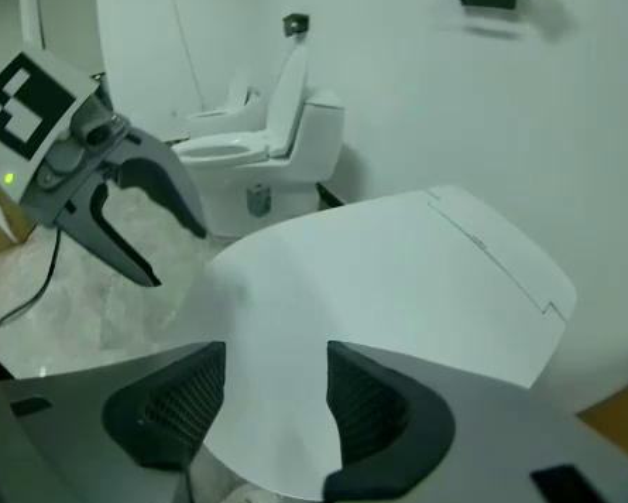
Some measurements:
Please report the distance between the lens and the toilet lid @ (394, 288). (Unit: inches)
11.4 in.
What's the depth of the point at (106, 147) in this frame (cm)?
10.0 cm.
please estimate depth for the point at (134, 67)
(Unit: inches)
44.6 in.
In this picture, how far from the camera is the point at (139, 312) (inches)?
23.3 in.
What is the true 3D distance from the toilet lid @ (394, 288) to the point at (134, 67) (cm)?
258.3 cm.
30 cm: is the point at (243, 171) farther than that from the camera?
Yes.
